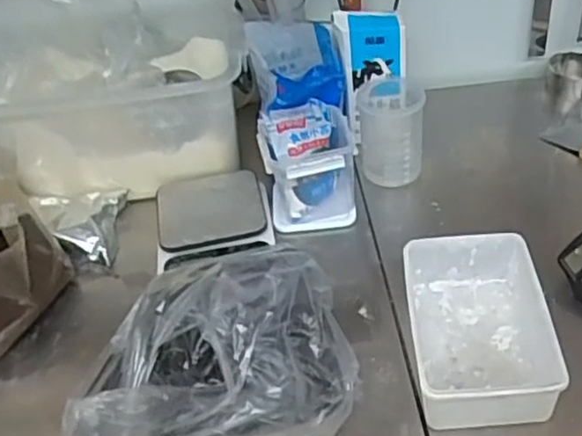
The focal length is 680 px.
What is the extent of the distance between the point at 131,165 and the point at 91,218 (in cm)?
9.1

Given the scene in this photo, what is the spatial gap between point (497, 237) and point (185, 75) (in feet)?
1.75

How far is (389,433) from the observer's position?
0.69 m

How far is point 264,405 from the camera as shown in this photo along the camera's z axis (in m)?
0.64

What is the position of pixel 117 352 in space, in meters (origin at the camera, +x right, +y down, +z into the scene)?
(-0.189, 0.151, 0.795)

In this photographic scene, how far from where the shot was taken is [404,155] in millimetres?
992

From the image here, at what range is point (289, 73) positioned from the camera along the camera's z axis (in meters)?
1.04

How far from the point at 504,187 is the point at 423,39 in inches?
15.75

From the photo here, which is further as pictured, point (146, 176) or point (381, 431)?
point (146, 176)

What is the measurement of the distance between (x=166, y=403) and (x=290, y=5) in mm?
619

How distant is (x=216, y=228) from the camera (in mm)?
899

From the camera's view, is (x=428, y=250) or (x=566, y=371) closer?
(x=566, y=371)

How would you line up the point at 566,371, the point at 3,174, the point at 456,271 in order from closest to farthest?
the point at 566,371 < the point at 3,174 < the point at 456,271

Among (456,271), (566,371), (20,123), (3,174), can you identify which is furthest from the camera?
(20,123)

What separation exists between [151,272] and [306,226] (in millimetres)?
209

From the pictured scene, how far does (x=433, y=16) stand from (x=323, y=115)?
1.363ft

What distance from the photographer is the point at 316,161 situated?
0.86 m

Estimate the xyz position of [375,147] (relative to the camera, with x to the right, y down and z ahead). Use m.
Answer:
(0.129, -0.106, 1.008)

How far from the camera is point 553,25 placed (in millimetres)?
1112

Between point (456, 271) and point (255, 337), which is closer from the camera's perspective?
point (255, 337)

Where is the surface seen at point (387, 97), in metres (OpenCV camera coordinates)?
(0.147, -0.182, 1.008)

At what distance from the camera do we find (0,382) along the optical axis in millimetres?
857

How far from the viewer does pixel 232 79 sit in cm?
89.9
